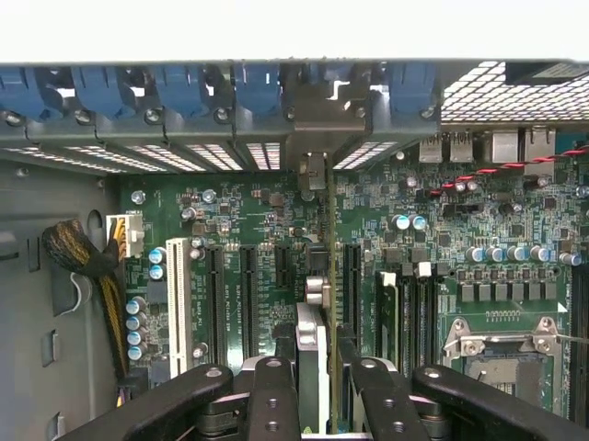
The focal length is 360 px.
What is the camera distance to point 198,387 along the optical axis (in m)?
0.09

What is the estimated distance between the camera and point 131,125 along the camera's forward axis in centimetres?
10.5

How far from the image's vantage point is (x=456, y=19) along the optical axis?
0.07 meters

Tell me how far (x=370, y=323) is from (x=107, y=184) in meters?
0.18

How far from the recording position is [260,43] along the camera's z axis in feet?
0.21

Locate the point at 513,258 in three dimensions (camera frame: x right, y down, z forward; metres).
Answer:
(0.132, 0.020, 0.215)

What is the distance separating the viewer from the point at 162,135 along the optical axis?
0.353 feet

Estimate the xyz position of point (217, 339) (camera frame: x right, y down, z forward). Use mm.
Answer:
(-46, 69, 217)

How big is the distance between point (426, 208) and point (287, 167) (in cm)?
9.1

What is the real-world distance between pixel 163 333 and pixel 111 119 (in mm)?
150

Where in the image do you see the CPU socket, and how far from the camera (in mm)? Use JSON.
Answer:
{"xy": [497, 340], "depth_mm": 216}

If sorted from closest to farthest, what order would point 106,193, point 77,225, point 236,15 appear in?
point 236,15, point 77,225, point 106,193

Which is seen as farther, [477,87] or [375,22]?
[477,87]

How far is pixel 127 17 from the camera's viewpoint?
2.52 inches

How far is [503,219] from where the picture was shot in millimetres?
221

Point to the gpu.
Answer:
[313,331]

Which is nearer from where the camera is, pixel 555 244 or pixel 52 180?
pixel 52 180

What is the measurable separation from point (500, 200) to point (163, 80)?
20.6 centimetres

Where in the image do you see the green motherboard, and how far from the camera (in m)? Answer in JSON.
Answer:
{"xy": [257, 211], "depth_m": 0.216}

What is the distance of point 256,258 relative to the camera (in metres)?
0.21
